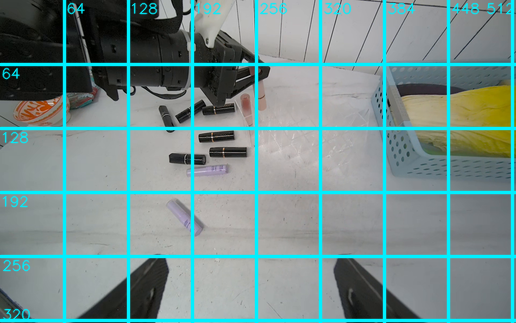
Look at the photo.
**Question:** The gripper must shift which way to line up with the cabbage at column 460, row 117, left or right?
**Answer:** right

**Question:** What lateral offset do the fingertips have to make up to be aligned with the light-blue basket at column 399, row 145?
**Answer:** right by 26 cm

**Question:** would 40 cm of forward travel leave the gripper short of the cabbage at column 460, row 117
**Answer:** no

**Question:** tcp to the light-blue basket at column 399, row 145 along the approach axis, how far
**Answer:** roughly 23 cm

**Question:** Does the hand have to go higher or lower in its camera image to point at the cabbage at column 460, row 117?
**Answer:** up

